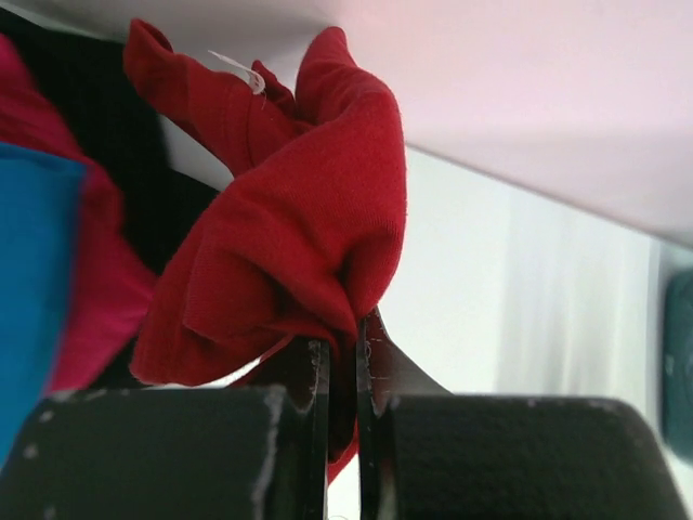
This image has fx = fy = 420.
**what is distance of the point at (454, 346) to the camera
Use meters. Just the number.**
0.441

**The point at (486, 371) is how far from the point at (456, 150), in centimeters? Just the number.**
24.1

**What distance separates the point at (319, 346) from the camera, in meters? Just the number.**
0.101

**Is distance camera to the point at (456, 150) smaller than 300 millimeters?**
no

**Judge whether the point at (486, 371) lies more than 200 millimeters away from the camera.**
yes

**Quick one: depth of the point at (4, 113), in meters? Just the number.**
0.231

